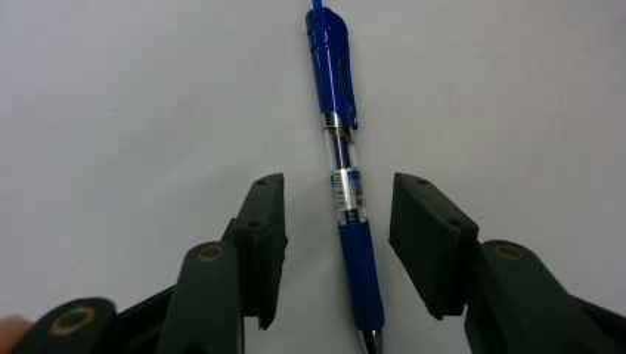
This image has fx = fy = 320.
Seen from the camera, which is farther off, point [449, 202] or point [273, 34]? Point [273, 34].
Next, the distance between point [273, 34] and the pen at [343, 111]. 4.8 centimeters.
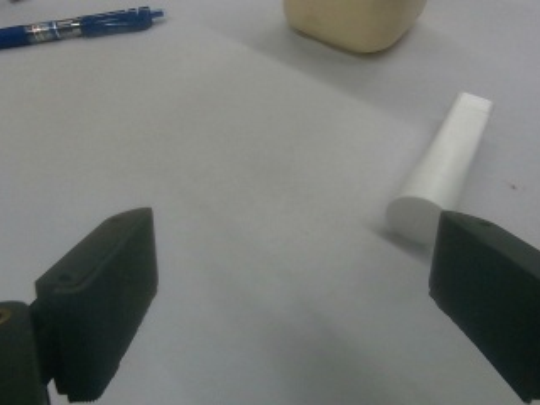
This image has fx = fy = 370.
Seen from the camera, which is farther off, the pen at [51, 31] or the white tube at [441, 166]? The pen.
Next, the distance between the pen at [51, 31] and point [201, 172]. 16.8 centimeters.
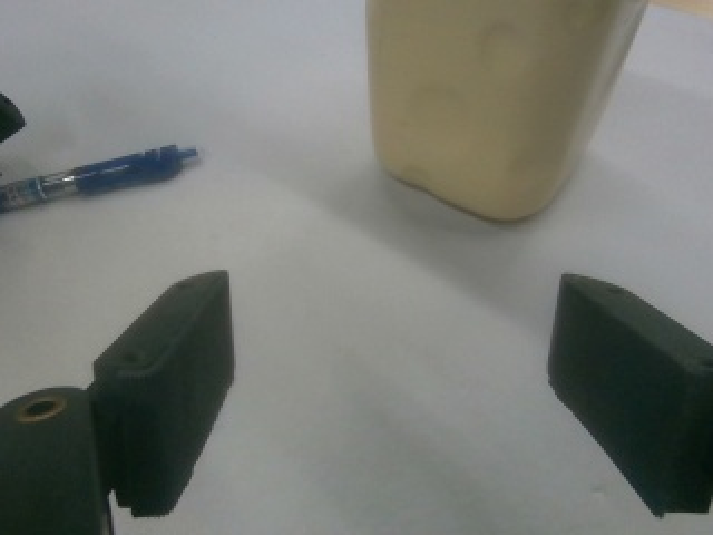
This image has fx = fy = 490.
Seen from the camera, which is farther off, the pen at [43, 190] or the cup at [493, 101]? The pen.
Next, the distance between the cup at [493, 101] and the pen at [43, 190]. 20.5 centimeters.
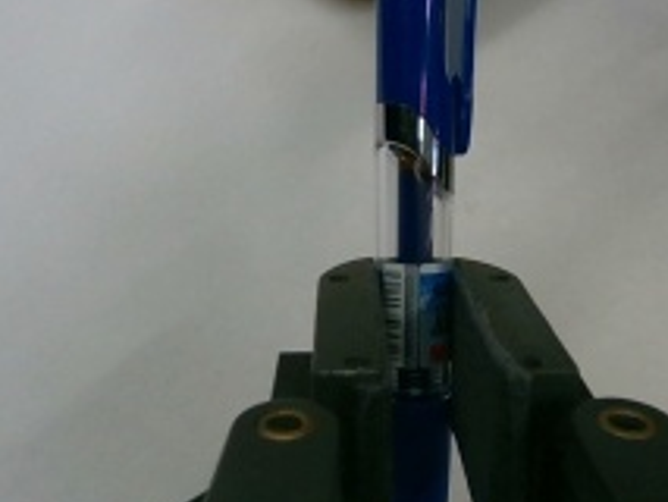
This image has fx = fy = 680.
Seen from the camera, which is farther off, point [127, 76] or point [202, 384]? Point [127, 76].
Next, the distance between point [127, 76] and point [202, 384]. 10.8 centimeters.
